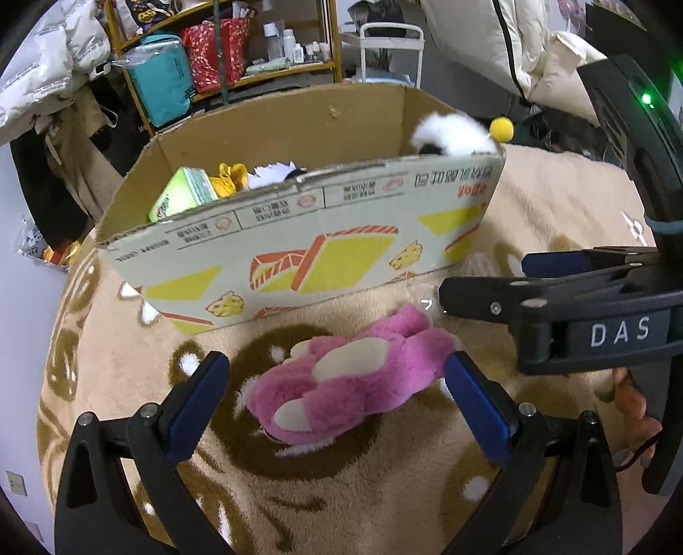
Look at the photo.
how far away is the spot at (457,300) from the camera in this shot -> 0.112 m
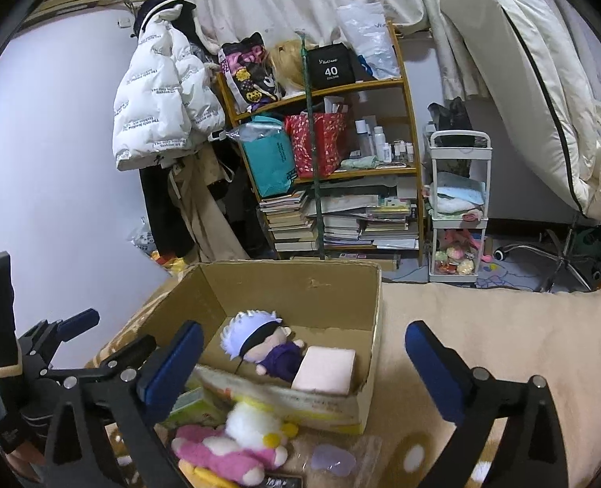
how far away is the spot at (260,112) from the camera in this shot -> 0.852 m
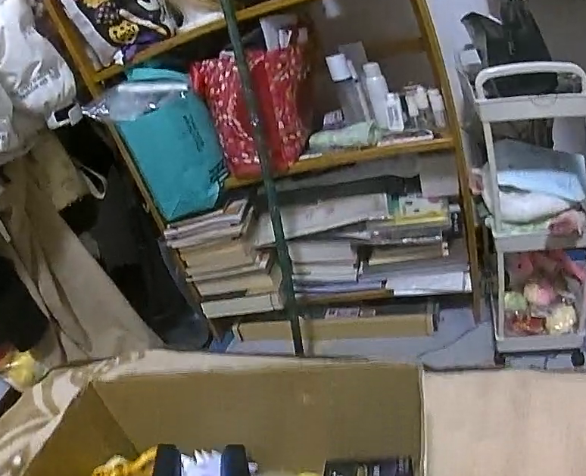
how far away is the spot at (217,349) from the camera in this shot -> 1.217 m
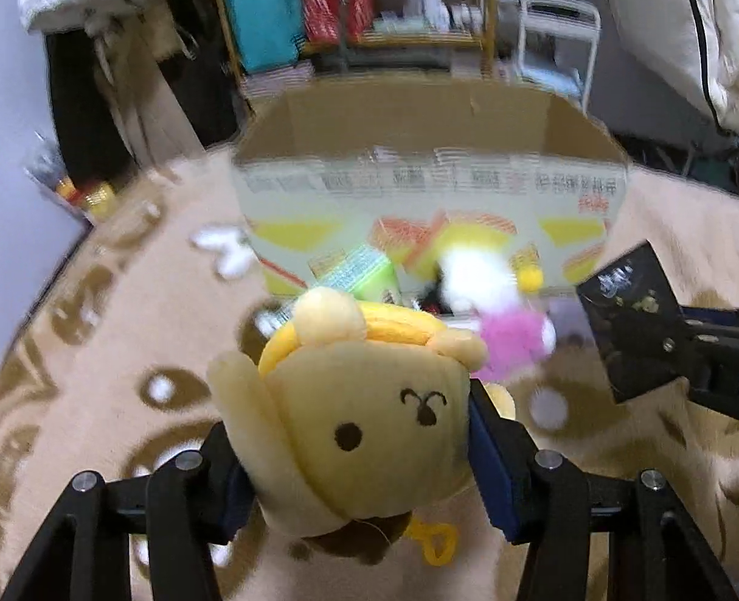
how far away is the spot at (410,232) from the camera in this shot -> 0.221 m
